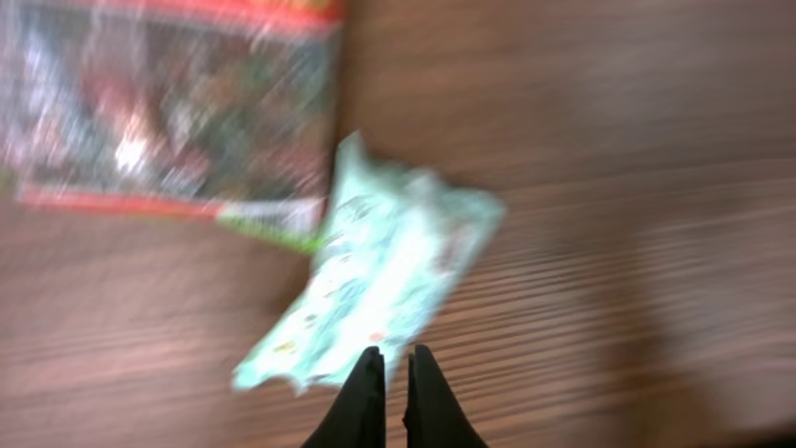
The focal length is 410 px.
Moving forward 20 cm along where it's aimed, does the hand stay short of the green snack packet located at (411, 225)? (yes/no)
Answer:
No
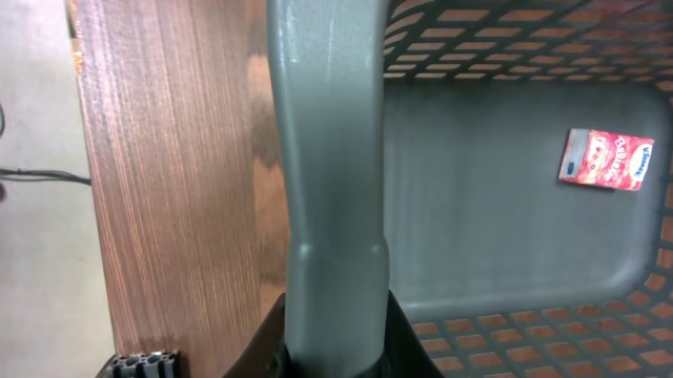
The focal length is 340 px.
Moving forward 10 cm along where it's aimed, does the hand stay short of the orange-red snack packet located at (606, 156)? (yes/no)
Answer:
Yes
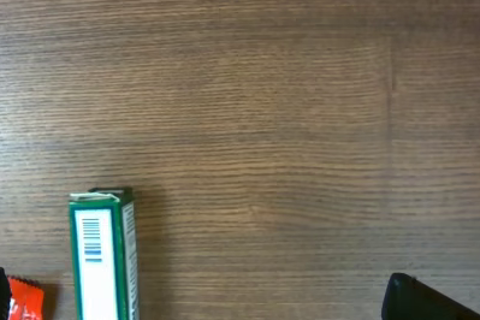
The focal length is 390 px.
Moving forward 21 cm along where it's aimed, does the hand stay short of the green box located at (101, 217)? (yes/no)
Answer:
No
